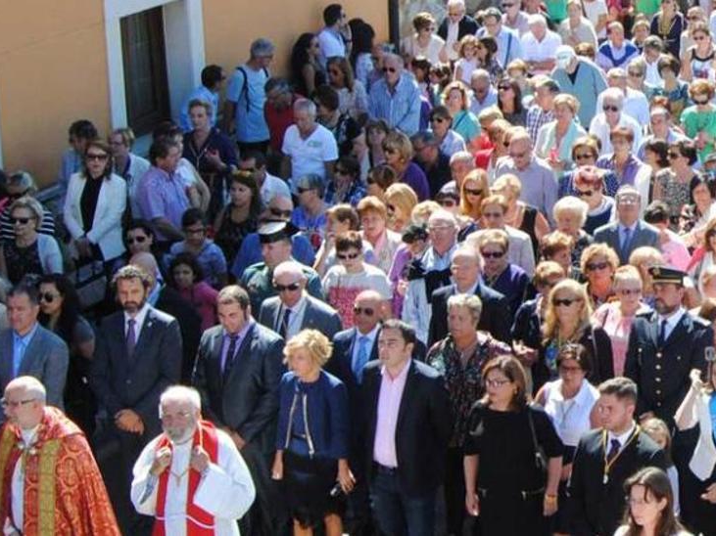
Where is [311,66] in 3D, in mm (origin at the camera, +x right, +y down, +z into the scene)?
(-429, -1884, 19248)

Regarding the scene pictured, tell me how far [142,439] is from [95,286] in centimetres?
341

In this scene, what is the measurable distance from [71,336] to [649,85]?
8645 millimetres

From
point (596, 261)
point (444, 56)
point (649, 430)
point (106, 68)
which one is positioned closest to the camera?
point (649, 430)

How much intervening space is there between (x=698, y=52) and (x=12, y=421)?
39.1 feet

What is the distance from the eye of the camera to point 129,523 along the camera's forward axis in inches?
475

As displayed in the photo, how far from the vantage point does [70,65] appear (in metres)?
16.2

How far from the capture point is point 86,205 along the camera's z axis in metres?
14.8

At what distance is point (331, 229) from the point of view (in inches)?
521

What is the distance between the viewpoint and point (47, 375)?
11511 millimetres

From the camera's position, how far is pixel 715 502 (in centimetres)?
1074

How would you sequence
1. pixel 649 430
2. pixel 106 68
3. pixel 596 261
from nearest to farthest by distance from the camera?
pixel 649 430
pixel 596 261
pixel 106 68

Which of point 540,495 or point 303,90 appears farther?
point 303,90

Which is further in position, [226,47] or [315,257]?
[226,47]

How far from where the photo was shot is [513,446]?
1061cm

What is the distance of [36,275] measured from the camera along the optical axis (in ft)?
42.5

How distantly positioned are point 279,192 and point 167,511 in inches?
216

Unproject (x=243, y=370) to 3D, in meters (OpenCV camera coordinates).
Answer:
(-0.63, 0.56, 11.27)

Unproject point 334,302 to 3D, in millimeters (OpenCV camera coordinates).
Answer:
(-143, 211, 12567)

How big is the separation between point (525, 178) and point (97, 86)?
3745 millimetres

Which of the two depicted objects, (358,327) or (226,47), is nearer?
(358,327)

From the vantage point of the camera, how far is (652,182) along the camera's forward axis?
49.6 ft

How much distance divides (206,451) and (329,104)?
7872 millimetres
